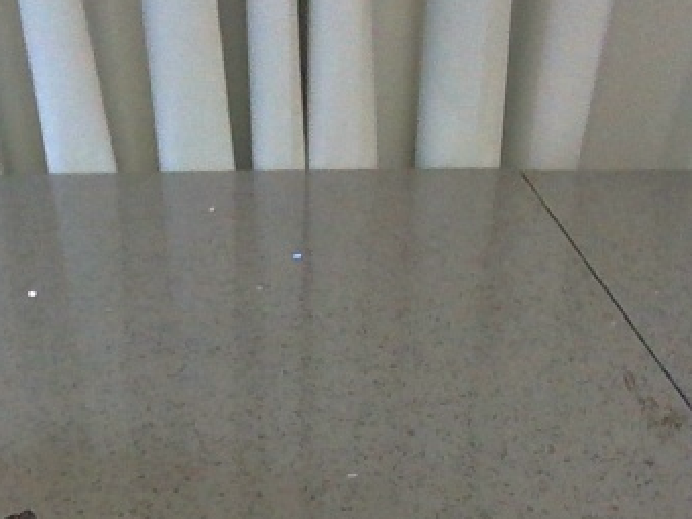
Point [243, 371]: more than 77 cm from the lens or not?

nope

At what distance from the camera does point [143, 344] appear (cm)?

Point [143, 344] sits 44.7 cm from the camera.

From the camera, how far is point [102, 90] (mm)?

In camera coordinates, point [102, 90] has a depth of 706 mm.

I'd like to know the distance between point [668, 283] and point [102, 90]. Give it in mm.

Point [102, 90] lies at a distance from point [668, 283] of about 479 mm.

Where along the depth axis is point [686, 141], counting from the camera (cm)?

Along the camera's viewing axis, point [686, 141] is 77.4 cm out.

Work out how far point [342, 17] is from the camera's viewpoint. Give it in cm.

From the lens, point [342, 17] is about 67.6 cm away.

